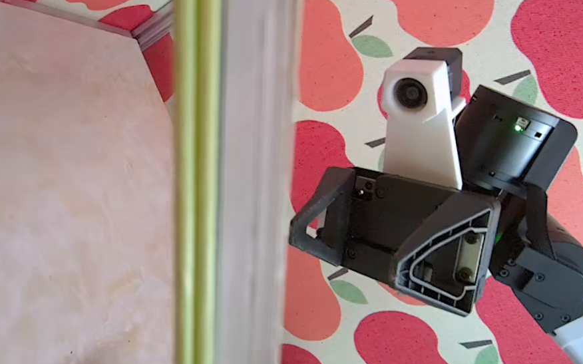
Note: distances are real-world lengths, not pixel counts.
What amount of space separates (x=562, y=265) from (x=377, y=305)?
49.9cm

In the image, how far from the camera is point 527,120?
345mm

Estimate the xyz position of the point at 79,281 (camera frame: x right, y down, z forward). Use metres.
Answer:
(-0.214, 0.095, 0.420)

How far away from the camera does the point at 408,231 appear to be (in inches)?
12.64

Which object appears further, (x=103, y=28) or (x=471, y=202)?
(x=103, y=28)

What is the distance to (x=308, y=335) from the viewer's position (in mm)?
860

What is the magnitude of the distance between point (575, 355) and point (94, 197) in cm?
45.4

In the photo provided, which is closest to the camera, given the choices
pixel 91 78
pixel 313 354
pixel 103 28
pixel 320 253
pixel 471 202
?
pixel 471 202

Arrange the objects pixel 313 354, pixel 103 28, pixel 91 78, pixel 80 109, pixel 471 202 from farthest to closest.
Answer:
pixel 313 354
pixel 103 28
pixel 91 78
pixel 80 109
pixel 471 202

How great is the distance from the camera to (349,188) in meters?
0.323

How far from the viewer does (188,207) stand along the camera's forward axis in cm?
5.2

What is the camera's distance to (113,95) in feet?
2.033

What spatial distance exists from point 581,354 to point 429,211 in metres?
0.151

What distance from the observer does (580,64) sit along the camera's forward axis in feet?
2.391

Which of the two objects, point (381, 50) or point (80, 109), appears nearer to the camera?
point (80, 109)

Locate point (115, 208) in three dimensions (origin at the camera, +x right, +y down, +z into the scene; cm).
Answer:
(-22.0, 3.1, 52.4)

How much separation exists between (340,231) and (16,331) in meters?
0.270

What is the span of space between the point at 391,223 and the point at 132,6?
0.620m

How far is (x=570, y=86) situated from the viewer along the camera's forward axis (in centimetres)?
73.4

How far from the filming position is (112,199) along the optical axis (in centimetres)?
52.6

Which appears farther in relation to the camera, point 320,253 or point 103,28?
point 103,28

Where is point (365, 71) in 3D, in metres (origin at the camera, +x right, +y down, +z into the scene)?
(0.114, -0.174, 0.782)

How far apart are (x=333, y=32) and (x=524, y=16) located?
0.887 ft
